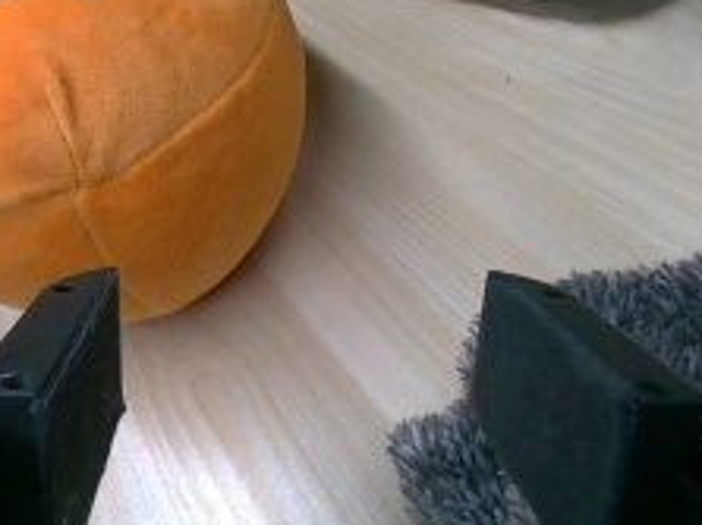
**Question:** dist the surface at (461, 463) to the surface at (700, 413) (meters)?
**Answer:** Roughly 0.076 meters.

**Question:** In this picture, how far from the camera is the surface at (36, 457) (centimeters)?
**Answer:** The surface at (36, 457) sits about 6.5 centimeters away.

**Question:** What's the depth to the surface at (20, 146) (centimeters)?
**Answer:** 14.4 centimeters or so.

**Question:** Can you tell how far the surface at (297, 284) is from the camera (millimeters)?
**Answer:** Roughly 206 millimeters from the viewpoint.

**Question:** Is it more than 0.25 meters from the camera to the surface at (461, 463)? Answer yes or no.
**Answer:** no

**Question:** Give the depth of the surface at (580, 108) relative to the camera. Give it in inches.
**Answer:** Close to 8.6 inches.

